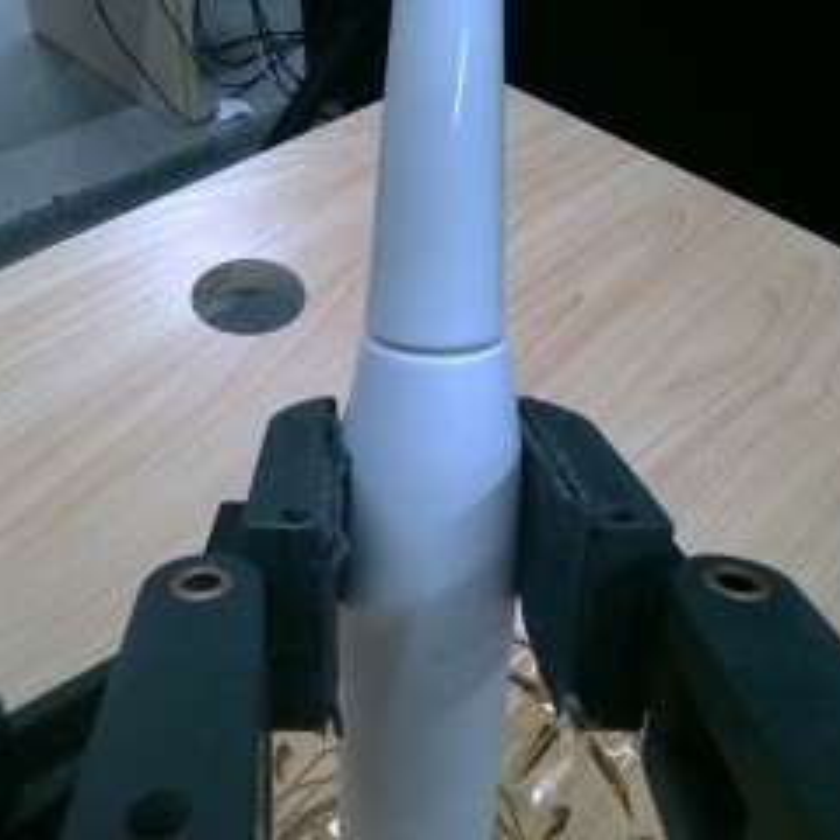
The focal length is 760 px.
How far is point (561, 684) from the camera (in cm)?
8.2
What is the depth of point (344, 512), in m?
0.09
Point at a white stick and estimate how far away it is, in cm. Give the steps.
Location: (432, 411)
Edges: (347, 417), (515, 422)
Apparent size = sqrt((515 - 347)^2 + (422 - 417)^2) = 168 px
Physical size ≈ 2.0 cm
Depth = focal length * physical size / apparent size = 760 * 2.0 / 168 = 9.0 cm
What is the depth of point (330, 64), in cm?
125.5
